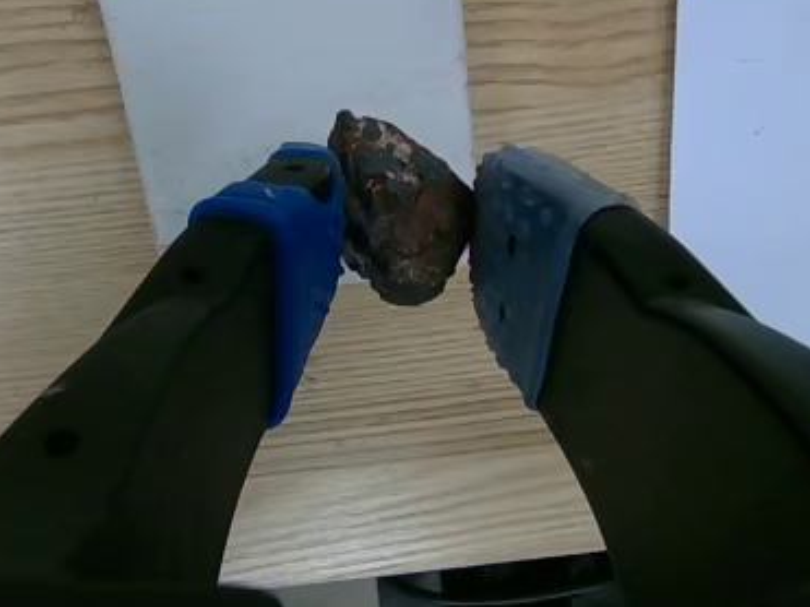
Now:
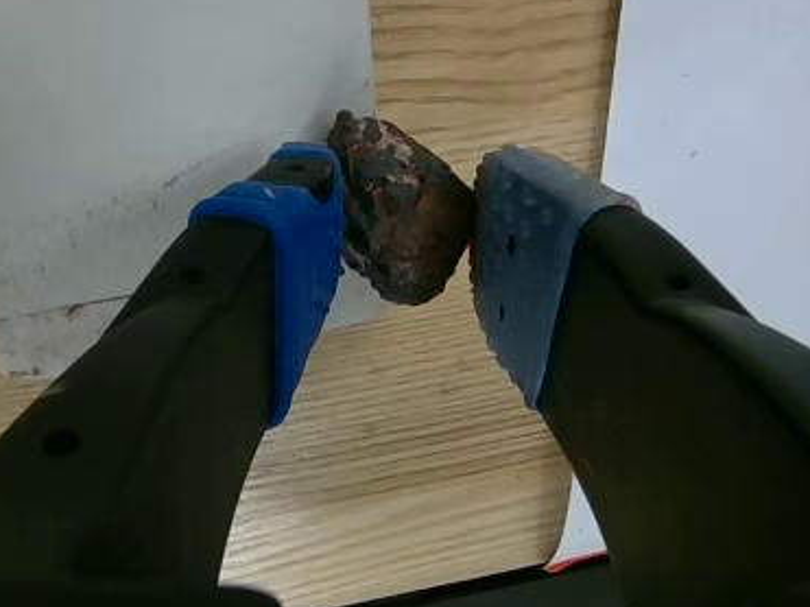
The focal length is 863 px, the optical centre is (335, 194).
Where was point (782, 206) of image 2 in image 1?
out of view
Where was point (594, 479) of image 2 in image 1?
on the gripper
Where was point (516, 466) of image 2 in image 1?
hidden
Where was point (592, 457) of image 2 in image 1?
on the gripper
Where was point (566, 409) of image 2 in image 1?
on the gripper
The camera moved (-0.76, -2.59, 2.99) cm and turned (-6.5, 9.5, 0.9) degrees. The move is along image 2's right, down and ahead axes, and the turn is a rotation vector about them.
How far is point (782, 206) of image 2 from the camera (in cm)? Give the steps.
In image 1: out of view, so can't triangulate
Depth ≈ 15.9 cm
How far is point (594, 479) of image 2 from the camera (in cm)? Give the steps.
In image 1: it moves with the camera, so can't triangulate
Depth ≈ 11.4 cm
